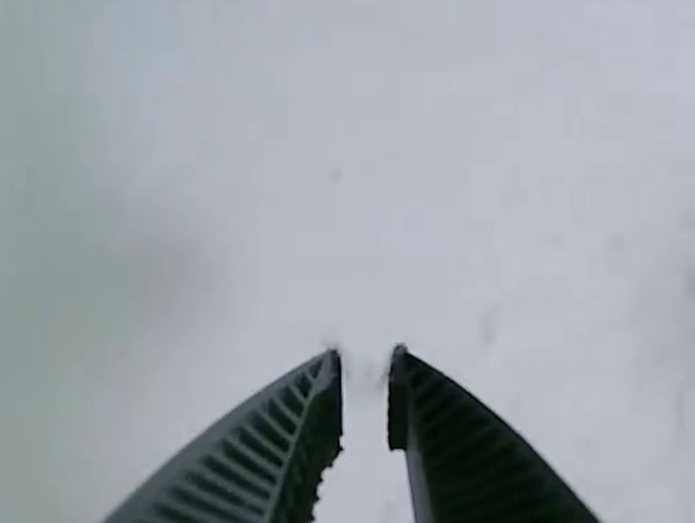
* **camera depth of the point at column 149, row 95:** 28.1 centimeters
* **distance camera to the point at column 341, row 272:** 25.7 centimeters
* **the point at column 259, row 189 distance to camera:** 26.7 centimeters
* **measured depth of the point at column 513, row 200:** 24.6 centimeters
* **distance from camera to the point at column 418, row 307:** 25.0 centimeters
